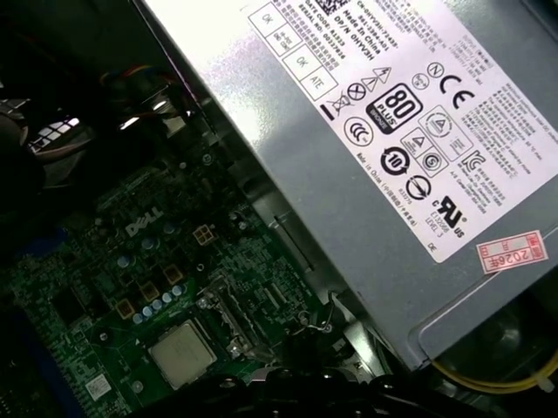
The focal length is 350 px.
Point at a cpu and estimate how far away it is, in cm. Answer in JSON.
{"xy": [181, 353], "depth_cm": 21.0}
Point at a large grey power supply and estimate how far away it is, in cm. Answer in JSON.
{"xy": [392, 157], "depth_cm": 8.2}
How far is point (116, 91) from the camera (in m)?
0.170
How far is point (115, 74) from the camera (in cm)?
15.2
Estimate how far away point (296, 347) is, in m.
0.133
